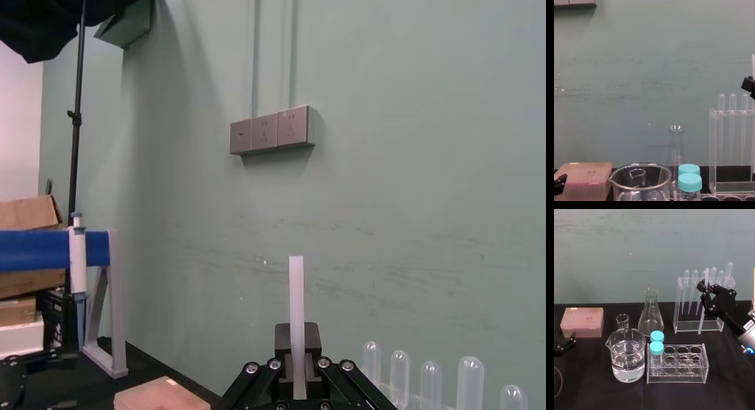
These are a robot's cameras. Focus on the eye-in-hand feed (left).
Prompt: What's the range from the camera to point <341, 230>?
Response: 74 centimetres

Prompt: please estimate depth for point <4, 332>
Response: 140 centimetres

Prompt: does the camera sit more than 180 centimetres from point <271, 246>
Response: no

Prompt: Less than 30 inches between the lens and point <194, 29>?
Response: no

